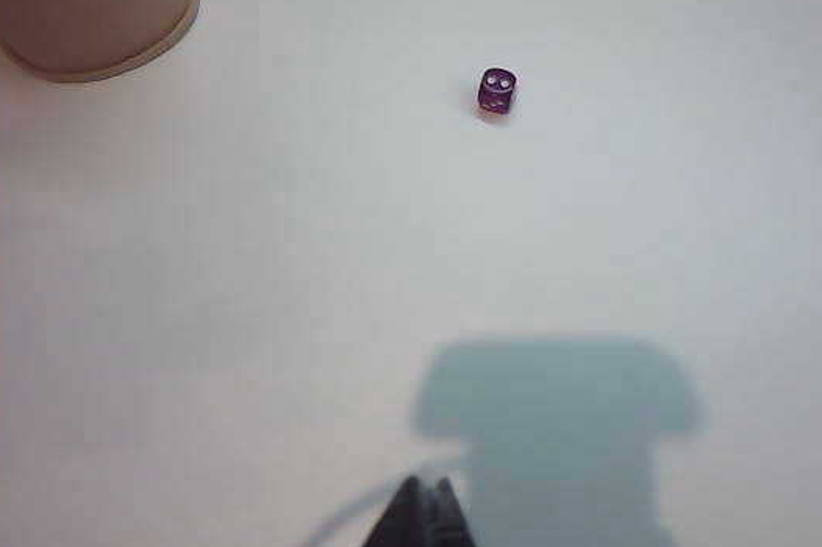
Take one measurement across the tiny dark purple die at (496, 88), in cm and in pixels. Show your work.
Physical span ≈ 1.5 cm
Opposite edges: (492, 111), (501, 69)
Apparent span = √((501 − 492)² + (111 − 69)²) = 43 px
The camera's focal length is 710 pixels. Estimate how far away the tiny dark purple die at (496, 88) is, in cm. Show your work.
Distance from the camera = focal length × physical span / apparent span = 710 × 1.5 / 43 = 24.8 cm
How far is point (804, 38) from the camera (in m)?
0.277
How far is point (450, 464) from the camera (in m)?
0.219
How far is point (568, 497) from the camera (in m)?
0.216
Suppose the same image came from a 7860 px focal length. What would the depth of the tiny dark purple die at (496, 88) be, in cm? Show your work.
Distance from the camera = focal length × physical span / apparent span = 7860 × 1.5 / 43 = 274.2 cm
